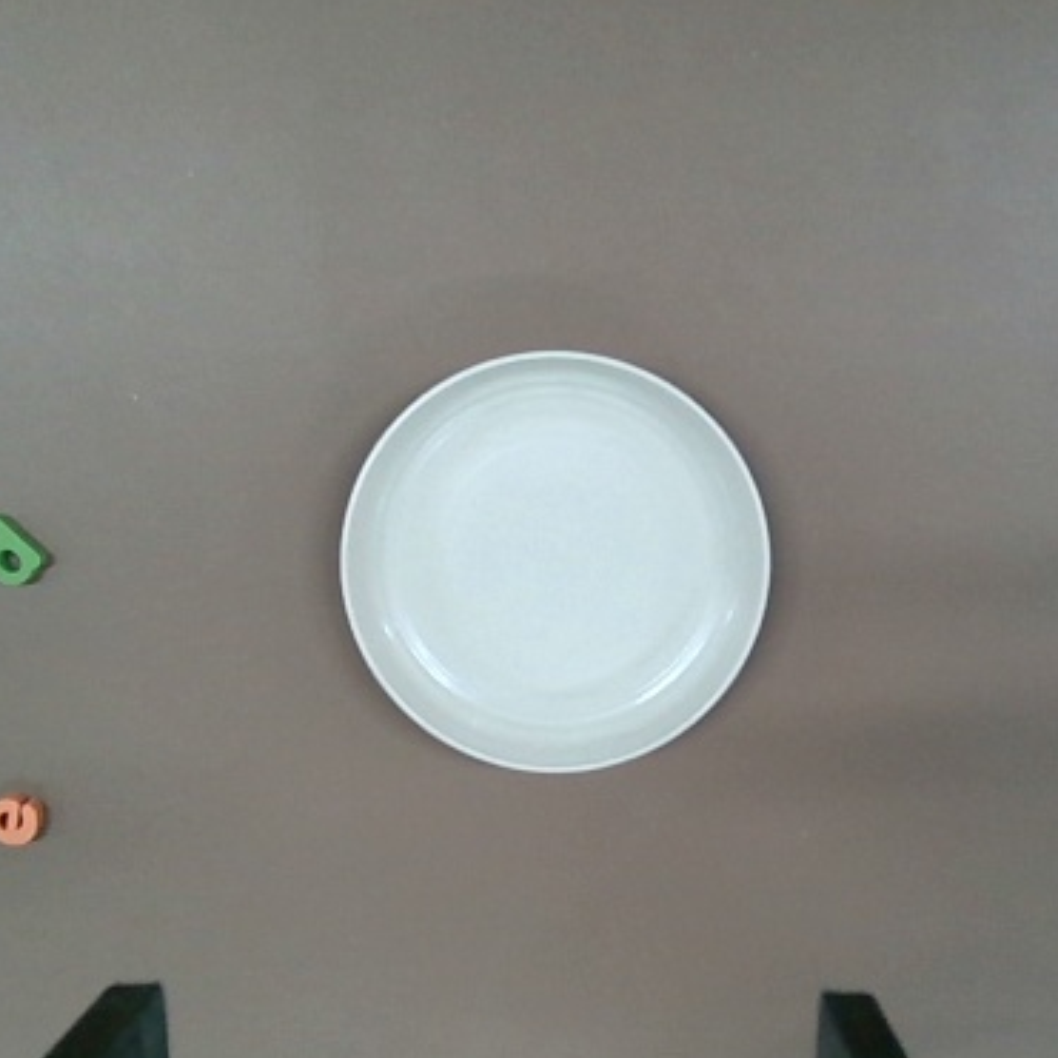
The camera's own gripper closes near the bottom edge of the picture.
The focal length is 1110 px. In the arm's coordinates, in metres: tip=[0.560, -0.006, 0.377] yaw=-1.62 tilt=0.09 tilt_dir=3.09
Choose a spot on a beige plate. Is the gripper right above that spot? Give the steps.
Beige plate: at (554, 563)
Going straight down, the gripper lands at: (543, 578)
Gap right in the picture: about 0.006 m
Gap up in the picture: about 0.007 m
Picture right, in the arm's axes = (cos(yaw), sin(yaw)) = (cos(-1.62), sin(-1.62)) = (-0.049, -0.999)
Picture up, in the arm's axes = (-sin(yaw), cos(yaw)) = (0.999, -0.049)
Move = gap right * picture right + gap up * picture up = 0.006 * (-0.049, -0.999) + 0.007 * (0.999, -0.049) = (0.007, -0.006) m
Goal = tip + move = (0.560, -0.006) + (0.007, -0.006) = (0.567, -0.012) m
Length of the move = sqrt(0.007^2 + (-0.006)^2) = 0.009 m
Lined up (within 0.02 m)? 0.009 < 0.02, so yes
